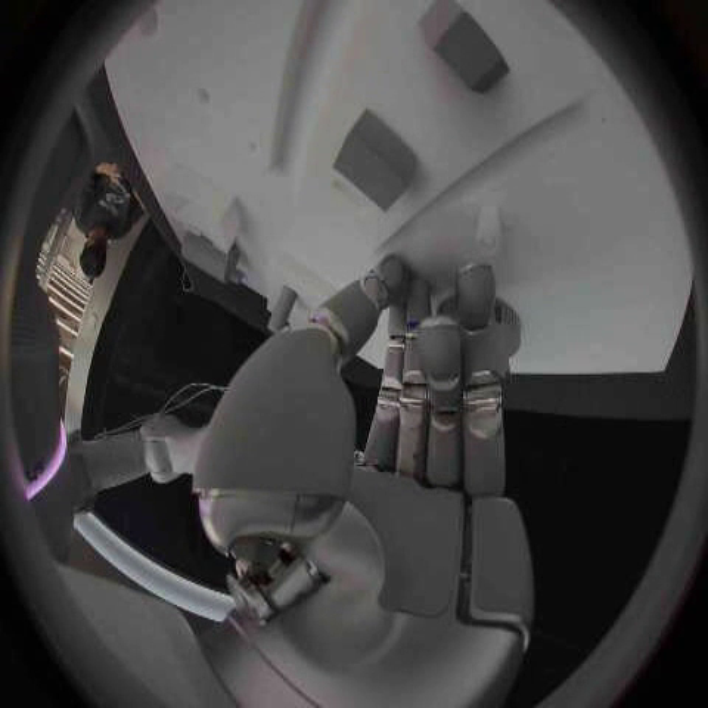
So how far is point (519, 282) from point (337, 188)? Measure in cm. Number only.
9.9

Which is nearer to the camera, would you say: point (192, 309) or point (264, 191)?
point (264, 191)

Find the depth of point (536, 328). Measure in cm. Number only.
10.0

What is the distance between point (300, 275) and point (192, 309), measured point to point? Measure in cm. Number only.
88.9

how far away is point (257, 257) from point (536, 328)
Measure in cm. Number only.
24.3

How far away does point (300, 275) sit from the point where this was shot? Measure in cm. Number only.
15.8

